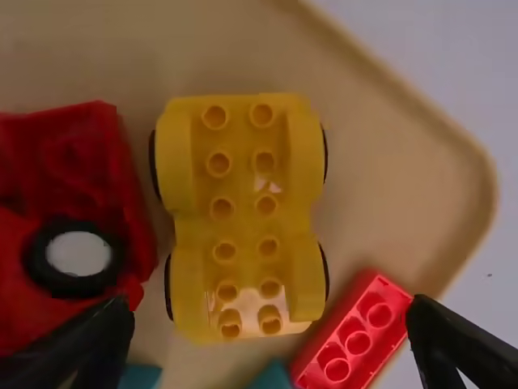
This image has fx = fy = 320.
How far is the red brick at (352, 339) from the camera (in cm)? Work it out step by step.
Physical size ≈ 3.3 cm
Edge pixels: (328, 321), (384, 363)
Apparent size = √((384 - 328)² + (363 - 321)²) = 70 px
Depth = focal length · physical size / apparent size = 320 · 3.3 / 70 = 15.1 cm
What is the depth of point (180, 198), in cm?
10.9
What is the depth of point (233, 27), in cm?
12.6
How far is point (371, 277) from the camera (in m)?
0.14
